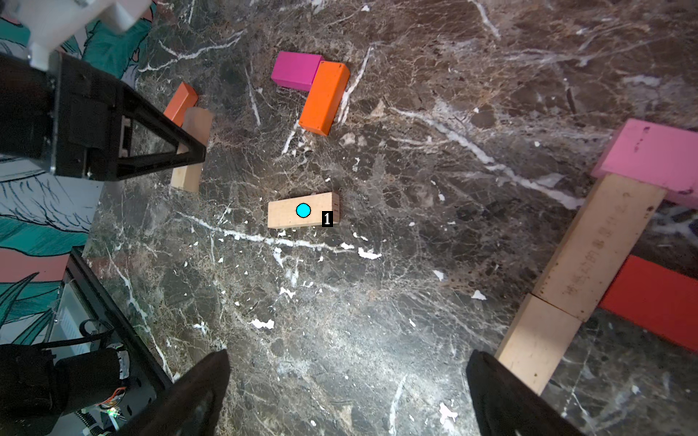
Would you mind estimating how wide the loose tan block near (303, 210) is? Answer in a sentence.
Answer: Side to side, the width of the loose tan block near (303, 210) is about 2.6 cm.
